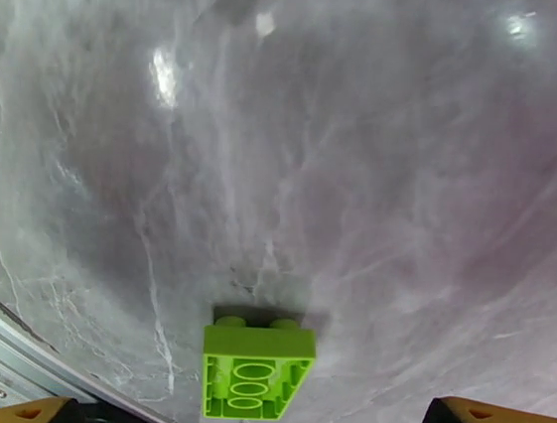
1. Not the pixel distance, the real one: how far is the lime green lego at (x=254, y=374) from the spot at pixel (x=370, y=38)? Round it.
~4 inches
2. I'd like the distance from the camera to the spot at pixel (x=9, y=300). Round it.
~5 inches
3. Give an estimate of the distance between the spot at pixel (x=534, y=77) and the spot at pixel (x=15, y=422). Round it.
~5 inches
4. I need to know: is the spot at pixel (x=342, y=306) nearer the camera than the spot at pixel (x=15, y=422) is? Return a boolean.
False
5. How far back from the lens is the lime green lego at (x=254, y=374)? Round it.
~5 inches
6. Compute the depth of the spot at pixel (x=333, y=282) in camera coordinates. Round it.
~4 inches
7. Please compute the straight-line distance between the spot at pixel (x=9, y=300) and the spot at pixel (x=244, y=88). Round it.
~4 inches
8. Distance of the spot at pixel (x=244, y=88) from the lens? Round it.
~3 inches
